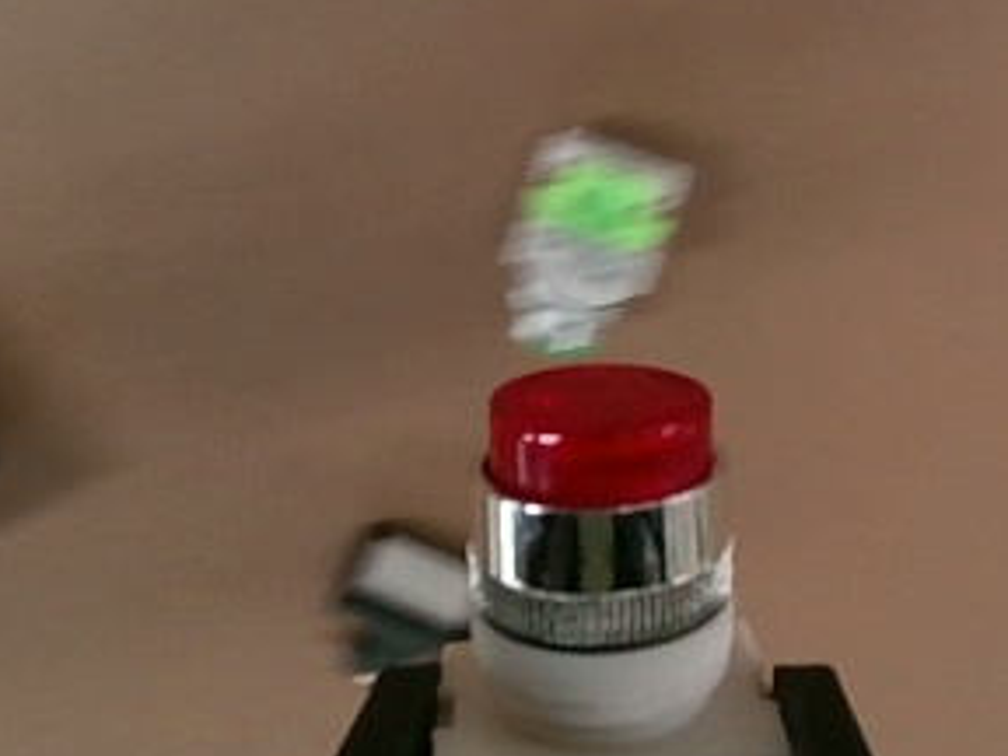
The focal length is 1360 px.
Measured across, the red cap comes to 2.2 centimetres.
